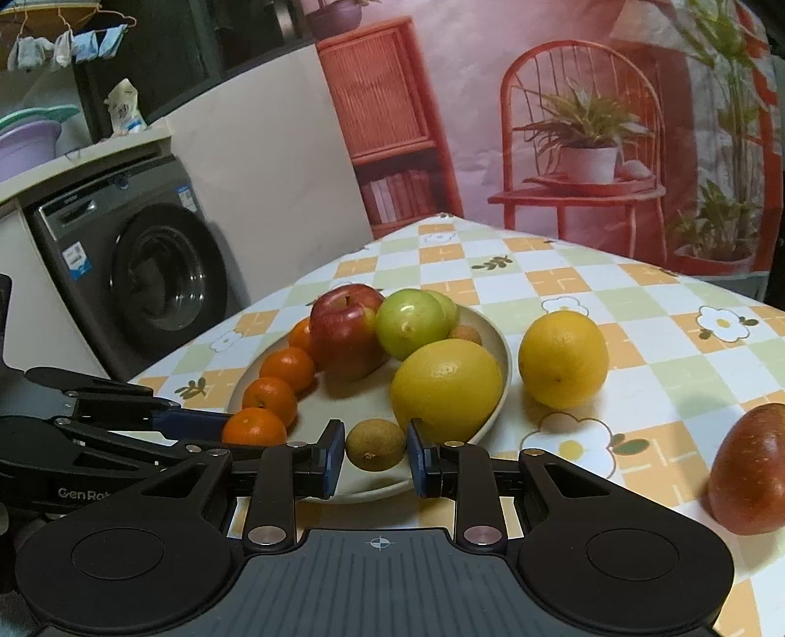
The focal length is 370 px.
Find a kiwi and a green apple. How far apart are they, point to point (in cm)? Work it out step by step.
Kiwi: pixel (374, 443), depth ~ 13.0 cm
Green apple: pixel (410, 319), depth ~ 21.0 cm
Difference across the image ~ 5.4 cm
Depth difference = 21.0 - 13.0 = 8.0 cm
Total distance = sqrt(difference across the image**2 + depth difference**2) = sqrt(5.4**2 + 8.0**2) = 9.7 cm
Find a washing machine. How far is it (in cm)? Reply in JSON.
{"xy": [132, 255], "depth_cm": 85.9}
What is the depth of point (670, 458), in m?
0.15
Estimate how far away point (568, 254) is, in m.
0.37
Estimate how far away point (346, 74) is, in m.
0.61
